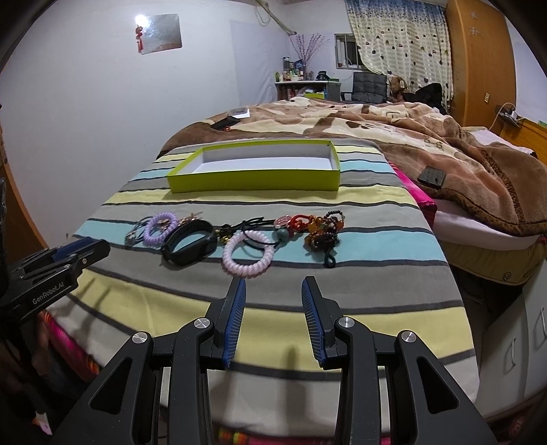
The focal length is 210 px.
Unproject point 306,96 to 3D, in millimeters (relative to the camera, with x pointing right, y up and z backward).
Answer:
(406, 1536, -2224)

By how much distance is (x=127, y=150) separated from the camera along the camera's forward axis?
124.3 cm

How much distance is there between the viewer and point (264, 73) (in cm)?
211.5

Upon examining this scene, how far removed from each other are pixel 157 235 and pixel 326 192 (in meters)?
0.236

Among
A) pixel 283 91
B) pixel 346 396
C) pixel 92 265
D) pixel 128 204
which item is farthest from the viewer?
pixel 283 91

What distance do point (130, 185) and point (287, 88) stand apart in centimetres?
266.1

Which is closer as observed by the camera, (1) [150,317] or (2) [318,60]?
(1) [150,317]

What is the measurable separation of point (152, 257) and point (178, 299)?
0.259ft

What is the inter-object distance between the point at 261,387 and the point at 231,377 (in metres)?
0.021

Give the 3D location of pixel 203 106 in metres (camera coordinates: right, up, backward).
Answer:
(-0.641, 1.081, -1.666)

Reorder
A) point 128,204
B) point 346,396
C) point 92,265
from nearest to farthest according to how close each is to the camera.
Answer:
point 346,396 < point 92,265 < point 128,204

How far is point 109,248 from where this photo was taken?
0.549 feet

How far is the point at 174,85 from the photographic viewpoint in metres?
1.345

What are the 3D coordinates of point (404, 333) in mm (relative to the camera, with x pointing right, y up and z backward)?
(53, -44, -63)

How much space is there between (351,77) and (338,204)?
9.098 feet

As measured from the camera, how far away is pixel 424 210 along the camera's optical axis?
0.406 meters

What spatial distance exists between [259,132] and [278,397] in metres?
0.917

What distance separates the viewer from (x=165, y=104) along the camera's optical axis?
135.2 centimetres

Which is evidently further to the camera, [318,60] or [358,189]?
[318,60]

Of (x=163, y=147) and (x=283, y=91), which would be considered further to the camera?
(x=283, y=91)

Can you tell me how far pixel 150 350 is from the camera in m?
0.059

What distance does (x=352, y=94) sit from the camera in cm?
213.5

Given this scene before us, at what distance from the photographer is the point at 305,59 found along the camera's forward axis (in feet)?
7.320
